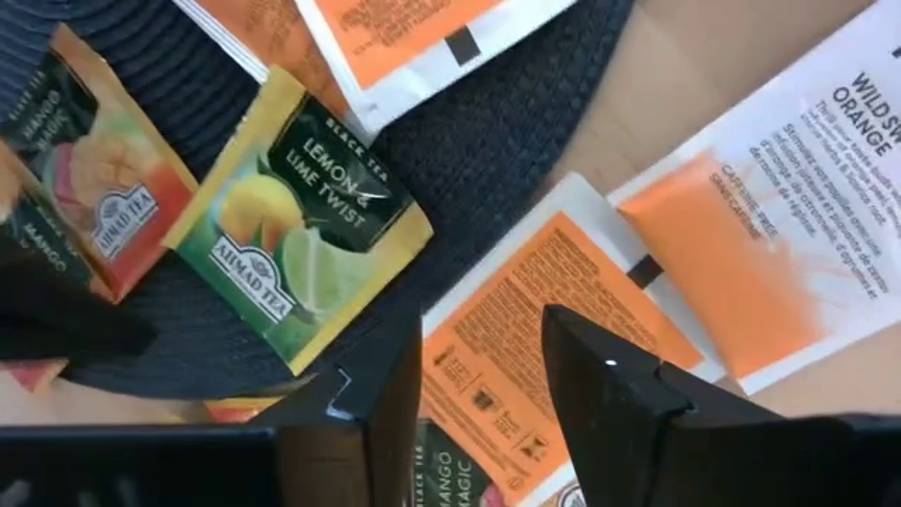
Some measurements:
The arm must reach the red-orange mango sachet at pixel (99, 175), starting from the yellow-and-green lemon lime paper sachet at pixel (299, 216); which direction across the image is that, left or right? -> left
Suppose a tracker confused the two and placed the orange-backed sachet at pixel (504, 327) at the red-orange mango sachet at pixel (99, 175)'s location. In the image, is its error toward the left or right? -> left
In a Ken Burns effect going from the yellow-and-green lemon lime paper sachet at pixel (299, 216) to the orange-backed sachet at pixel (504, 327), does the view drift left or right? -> right
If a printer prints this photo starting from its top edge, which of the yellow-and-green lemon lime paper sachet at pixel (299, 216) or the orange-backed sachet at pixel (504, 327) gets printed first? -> the yellow-and-green lemon lime paper sachet
